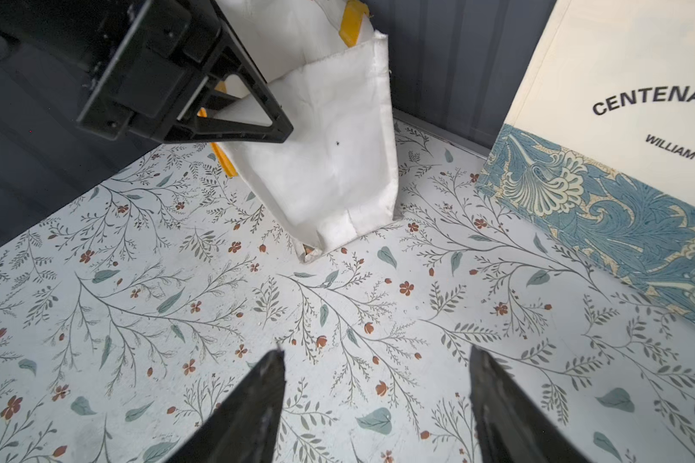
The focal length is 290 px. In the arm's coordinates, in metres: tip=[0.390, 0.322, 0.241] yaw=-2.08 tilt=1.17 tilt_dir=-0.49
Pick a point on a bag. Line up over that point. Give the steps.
Bag: at (647, 155)
Where the gripper would land: (390, 429)
Error right in the picture ≈ 0.272 m
Error up in the picture ≈ 0.206 m
Picture right, in the arm's axes = (cos(yaw), sin(yaw)) = (cos(-2.08), sin(-2.08)) = (-0.487, -0.873)
Picture up, in the arm's axes = (-sin(yaw), cos(yaw)) = (0.873, -0.487)
Move = error right × picture right + error up × picture up = 0.272 × (-0.487, -0.873) + 0.206 × (0.873, -0.487) = (0.047, -0.338) m
Goal = tip + move = (0.390, 0.322) + (0.047, -0.338) = (0.437, -0.016) m
Length of the move = √(0.047² + (-0.338)²) = 0.341 m
Lined up before moving (within 0.02 m)? 0.341 ≥ 0.02, so no
